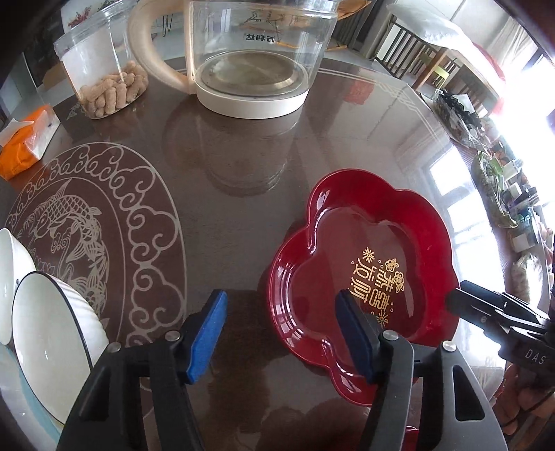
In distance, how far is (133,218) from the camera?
152mm

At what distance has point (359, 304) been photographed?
0.159m

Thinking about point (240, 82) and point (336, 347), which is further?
point (240, 82)

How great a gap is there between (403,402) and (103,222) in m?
0.231

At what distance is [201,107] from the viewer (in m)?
0.203

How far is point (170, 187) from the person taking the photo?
0.167 meters

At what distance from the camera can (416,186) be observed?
226mm

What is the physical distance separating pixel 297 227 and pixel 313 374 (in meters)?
0.122

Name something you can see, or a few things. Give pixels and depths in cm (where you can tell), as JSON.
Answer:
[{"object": "glass kettle", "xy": [250, 56]}, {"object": "tabletop", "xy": [243, 208], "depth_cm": 17.3}]

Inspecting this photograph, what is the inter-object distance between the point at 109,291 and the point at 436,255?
0.964 feet

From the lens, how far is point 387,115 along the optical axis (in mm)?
266

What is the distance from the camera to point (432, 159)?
0.257 metres

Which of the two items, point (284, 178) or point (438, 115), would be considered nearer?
point (284, 178)

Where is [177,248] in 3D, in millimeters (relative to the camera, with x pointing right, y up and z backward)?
(-81, -8, -153)

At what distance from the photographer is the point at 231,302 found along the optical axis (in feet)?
0.490

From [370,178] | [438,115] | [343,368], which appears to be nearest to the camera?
[343,368]

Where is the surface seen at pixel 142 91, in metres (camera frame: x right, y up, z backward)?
(-0.190, 0.203, -0.194)

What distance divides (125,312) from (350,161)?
0.259 m
